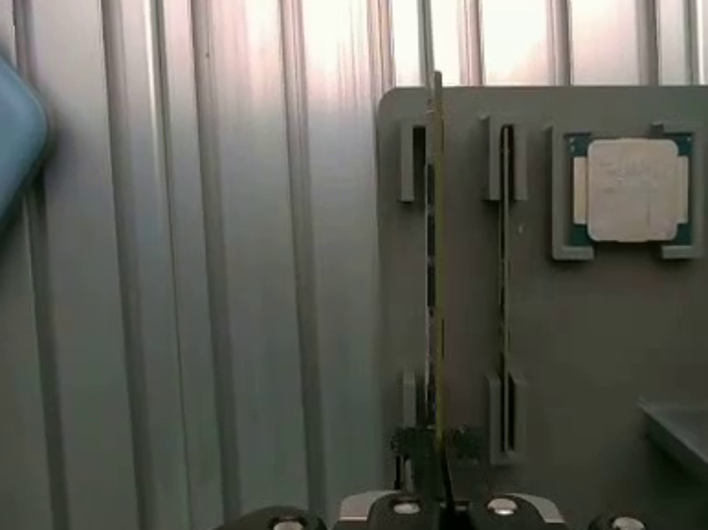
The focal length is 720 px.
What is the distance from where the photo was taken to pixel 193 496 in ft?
1.118

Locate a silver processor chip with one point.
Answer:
(630, 189)

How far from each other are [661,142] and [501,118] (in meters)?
0.069

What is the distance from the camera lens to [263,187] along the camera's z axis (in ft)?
1.071

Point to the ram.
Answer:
(435, 290)

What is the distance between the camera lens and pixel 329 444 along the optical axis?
1.095 ft

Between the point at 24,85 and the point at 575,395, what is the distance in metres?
0.268

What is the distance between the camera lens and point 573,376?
0.316 m

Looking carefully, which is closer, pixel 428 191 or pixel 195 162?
pixel 428 191

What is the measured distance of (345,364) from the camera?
329mm

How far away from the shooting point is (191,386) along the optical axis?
336 mm

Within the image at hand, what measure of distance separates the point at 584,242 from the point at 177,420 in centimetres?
19.8

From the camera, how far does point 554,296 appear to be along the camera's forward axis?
313 millimetres

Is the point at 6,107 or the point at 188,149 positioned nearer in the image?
the point at 6,107

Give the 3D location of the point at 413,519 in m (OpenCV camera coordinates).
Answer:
(0.009, 0.037, 0.105)

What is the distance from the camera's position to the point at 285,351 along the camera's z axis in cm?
33.1

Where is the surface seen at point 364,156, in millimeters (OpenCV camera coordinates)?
(5, -48, 321)

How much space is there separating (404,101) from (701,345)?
170mm
